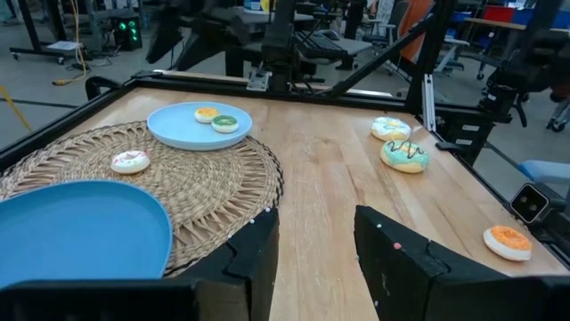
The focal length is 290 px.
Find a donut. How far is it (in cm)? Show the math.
Pixel: (403, 155)
Endpoints: (382, 146), (425, 165)
Size in pixels = sqrt((425 - 382)^2 + (165 - 146)^2) = 47 px
Real size: about 7.7 cm
Depth = focal length * real size / size in pixels = 290 * 7.7 / 47 = 47.5 cm
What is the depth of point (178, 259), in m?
0.29
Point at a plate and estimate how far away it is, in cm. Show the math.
Pixel: (179, 132)
Endpoints: (148, 126), (251, 126)
Size in pixels = 251 - 148 = 103 px
Real size: about 17.8 cm
Depth = focal length * real size / size in pixels = 290 * 17.8 / 103 = 50.1 cm
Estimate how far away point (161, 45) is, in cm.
42.0
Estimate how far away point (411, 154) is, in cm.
48.9
